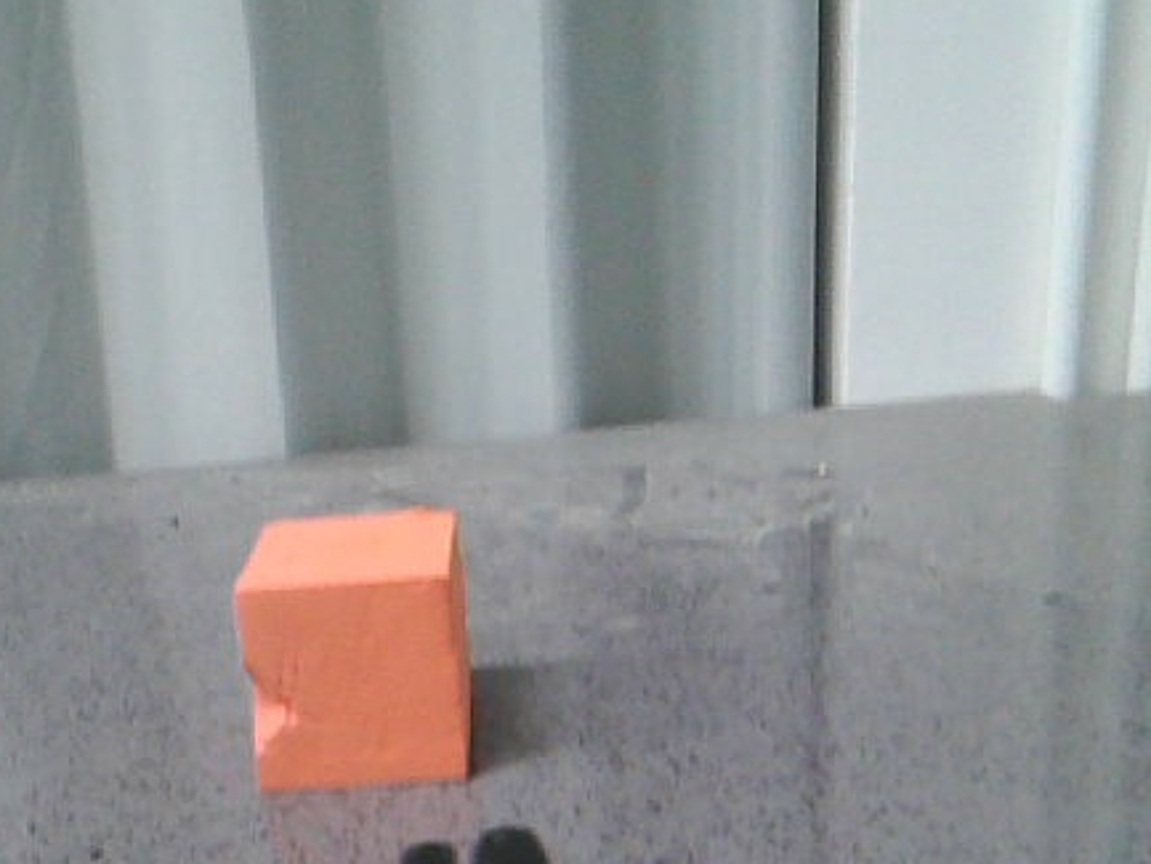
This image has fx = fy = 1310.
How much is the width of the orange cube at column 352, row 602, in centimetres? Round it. Approx. 6 cm
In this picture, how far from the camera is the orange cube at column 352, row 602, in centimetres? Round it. Approx. 35 cm
